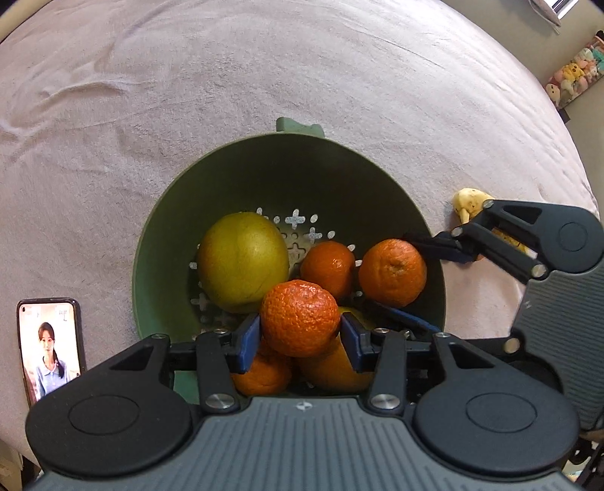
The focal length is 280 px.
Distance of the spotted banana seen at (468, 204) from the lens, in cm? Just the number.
28
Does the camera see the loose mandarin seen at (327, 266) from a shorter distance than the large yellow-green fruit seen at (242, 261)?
no
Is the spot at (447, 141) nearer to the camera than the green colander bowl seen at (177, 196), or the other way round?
green colander bowl seen at (177, 196)
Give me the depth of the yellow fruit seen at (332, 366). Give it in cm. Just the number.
15
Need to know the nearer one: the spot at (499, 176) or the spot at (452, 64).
spot at (499, 176)
